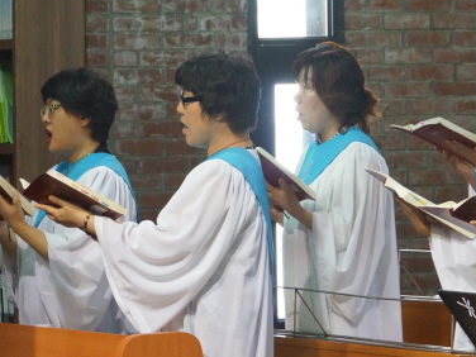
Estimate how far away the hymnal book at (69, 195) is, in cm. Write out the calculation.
Opposite edges: (23, 191), (125, 213)
Real span: about 27.1 cm
Apparent span = sqrt((125 - 23)^2 + (213 - 191)^2) = 104 px
Focal length: about 3230 px
Depth = focal length * real span / apparent span = 3230 * 27.1 / 104 = 841.7 cm
